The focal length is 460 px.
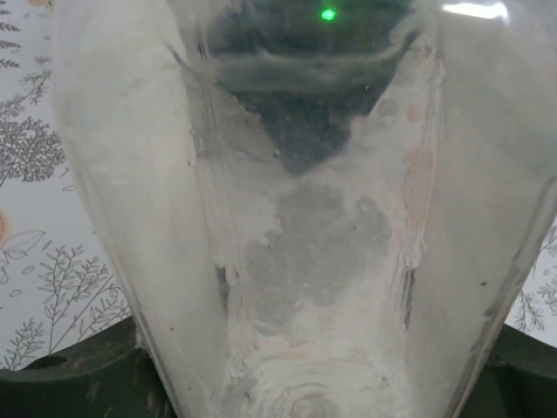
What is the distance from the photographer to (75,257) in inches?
11.98

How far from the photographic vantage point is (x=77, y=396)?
62mm

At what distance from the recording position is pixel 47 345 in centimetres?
27.9

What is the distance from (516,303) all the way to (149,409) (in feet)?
0.987

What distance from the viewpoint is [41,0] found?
40.0cm

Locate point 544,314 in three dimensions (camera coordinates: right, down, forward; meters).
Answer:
(0.192, 0.076, 0.315)

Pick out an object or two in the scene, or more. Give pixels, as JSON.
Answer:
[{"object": "clear bottle", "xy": [315, 231]}]

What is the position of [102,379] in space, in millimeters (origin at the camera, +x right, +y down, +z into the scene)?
(-26, 25, 69)

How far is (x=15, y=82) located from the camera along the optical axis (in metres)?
0.361

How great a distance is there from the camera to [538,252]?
330 millimetres

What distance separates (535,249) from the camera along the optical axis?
12.46 inches

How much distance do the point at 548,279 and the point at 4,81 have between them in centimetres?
43.6

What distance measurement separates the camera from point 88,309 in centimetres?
29.0

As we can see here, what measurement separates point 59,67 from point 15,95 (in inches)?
1.51

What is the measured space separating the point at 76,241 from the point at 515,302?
0.305m
